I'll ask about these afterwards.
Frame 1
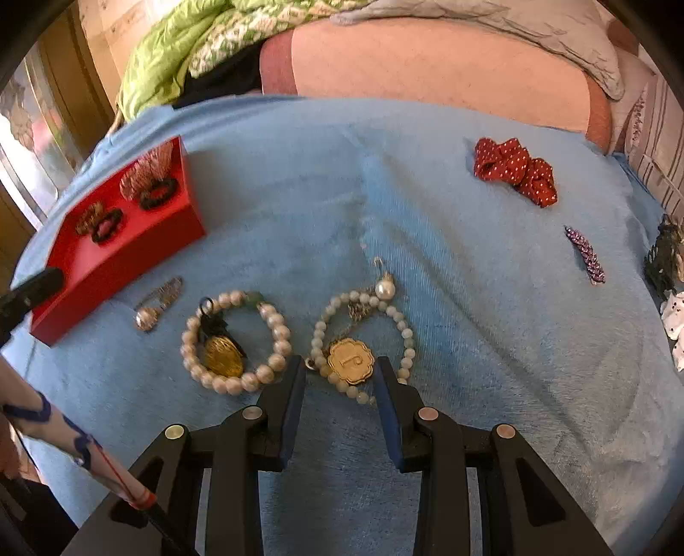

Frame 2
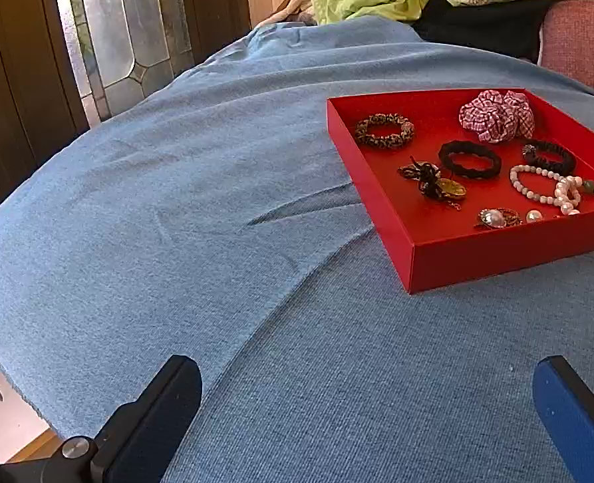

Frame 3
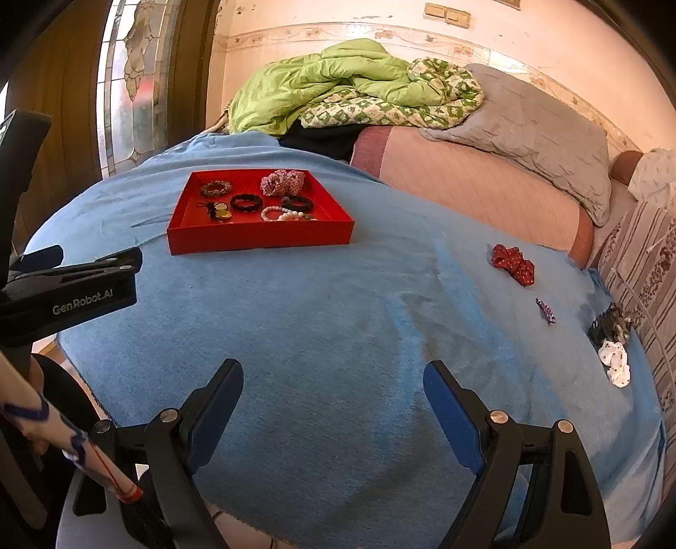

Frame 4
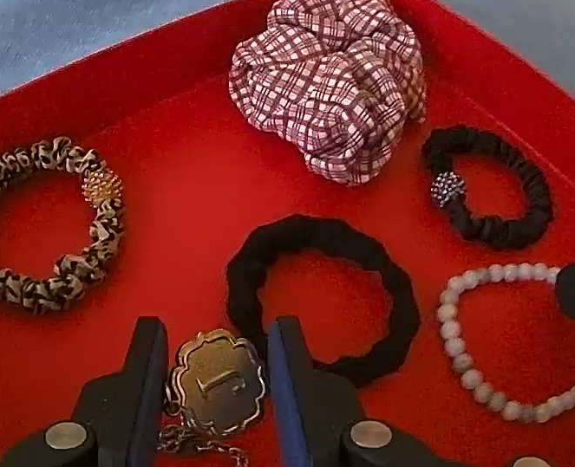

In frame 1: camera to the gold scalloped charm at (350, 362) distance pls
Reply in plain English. Close to 5.2 inches.
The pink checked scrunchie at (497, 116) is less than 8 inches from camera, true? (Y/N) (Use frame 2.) N.
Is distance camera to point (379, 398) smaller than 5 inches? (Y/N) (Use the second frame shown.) N.
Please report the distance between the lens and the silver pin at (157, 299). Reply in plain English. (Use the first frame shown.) Estimated at 6.6 inches.
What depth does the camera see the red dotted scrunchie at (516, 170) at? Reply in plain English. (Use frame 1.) The red dotted scrunchie at (516, 170) sits about 6.8 inches away.
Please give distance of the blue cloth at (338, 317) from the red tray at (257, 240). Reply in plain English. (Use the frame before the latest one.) Close to 5.5 inches.
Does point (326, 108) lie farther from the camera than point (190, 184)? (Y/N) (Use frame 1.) Y.
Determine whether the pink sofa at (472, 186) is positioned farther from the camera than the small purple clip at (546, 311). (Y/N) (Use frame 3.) Y.
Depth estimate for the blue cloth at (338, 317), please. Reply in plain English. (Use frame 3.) Looks like 9.4 inches.
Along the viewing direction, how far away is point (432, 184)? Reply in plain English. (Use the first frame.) Depth: 8.0 inches.
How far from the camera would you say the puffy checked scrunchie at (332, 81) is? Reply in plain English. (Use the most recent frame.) Its depth is about 6.7 inches.
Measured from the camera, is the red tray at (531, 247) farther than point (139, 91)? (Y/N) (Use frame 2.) N.
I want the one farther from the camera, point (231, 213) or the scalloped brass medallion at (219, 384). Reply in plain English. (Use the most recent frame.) The more distant is point (231, 213).
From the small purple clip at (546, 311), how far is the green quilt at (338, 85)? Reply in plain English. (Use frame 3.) Around 33.4 inches.
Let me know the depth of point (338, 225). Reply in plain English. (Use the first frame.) 7.3 inches from the camera.
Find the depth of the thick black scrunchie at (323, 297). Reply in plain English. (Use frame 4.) It's 6.4 inches away.
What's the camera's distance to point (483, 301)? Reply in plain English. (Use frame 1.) Around 5.6 inches.
